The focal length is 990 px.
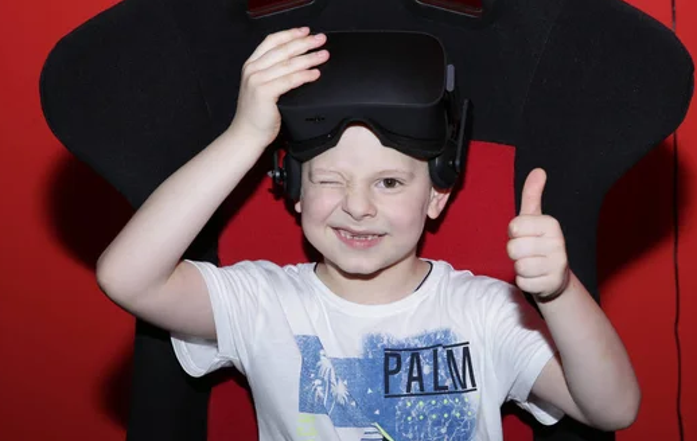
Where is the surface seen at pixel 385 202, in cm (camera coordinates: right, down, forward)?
(4, -2, 118)

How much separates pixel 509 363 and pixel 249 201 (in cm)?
41

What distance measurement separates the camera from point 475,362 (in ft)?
3.98

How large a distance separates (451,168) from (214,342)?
1.20ft

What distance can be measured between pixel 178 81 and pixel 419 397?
490 millimetres

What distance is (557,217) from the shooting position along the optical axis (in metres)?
1.17

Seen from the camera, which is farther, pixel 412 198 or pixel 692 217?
pixel 692 217

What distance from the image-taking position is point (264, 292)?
1247 mm

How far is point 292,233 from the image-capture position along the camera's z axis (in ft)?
4.49

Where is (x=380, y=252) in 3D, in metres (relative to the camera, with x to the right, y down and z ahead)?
(0.04, 0.04, 1.20)

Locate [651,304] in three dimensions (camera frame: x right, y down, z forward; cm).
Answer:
(54, 15, 176)

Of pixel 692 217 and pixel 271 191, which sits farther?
pixel 692 217

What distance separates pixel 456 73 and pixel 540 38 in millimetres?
124

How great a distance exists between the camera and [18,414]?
73.2 inches

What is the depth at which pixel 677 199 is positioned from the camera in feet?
5.60

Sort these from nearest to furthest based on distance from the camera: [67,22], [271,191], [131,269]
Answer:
[131,269] → [271,191] → [67,22]

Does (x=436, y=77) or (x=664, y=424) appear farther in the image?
(x=664, y=424)

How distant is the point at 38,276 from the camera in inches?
70.4

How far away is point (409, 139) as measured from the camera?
1.17m

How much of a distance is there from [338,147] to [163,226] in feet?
0.75

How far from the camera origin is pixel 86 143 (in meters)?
1.12

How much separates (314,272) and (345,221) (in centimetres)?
15

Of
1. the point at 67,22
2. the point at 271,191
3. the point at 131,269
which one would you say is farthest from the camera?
the point at 67,22
